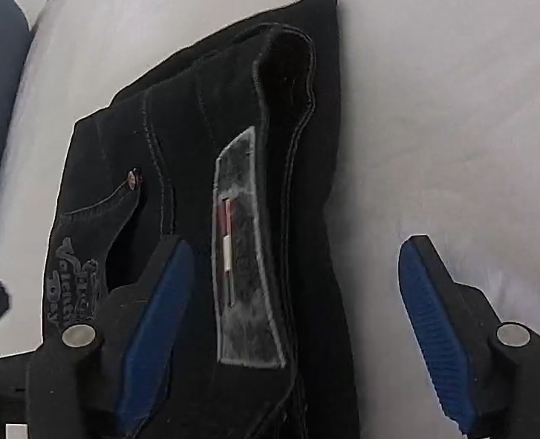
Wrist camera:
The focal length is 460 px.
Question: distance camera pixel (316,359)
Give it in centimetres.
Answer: 15.9 centimetres

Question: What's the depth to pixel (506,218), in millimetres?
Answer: 125 millimetres

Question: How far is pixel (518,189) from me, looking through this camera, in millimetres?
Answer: 124 millimetres

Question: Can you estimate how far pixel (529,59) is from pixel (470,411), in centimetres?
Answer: 11.2 centimetres

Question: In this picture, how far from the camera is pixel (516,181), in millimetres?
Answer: 124 millimetres

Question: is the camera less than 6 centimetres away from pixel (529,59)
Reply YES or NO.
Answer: NO

